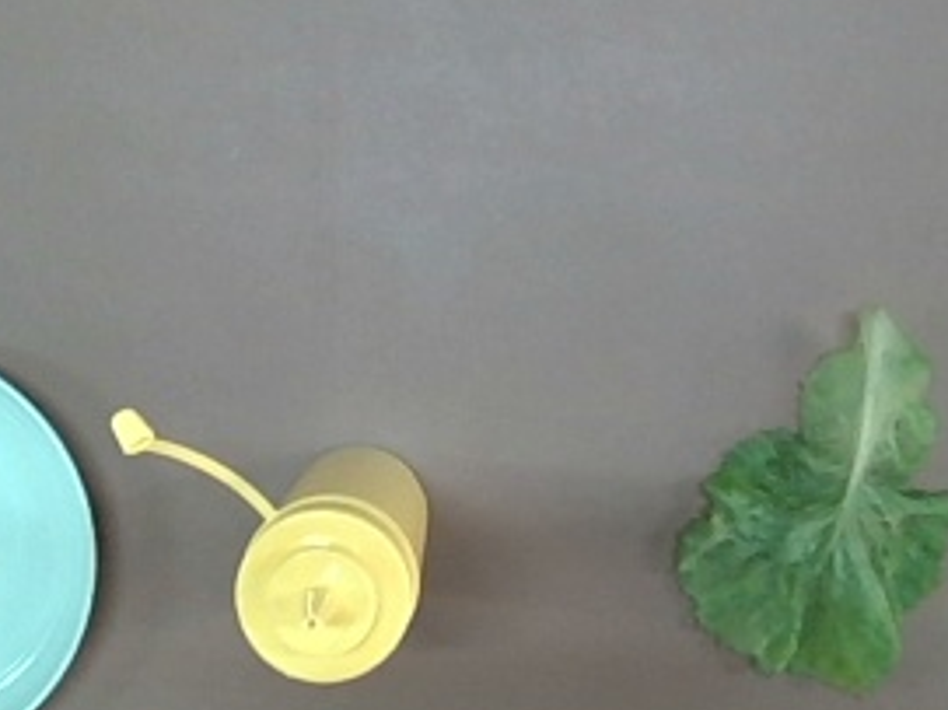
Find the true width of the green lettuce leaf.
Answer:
The span of the green lettuce leaf from edge to edge is 0.133 meters.
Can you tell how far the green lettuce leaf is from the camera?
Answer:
Measured from the camera, the green lettuce leaf is 0.607 meters away.
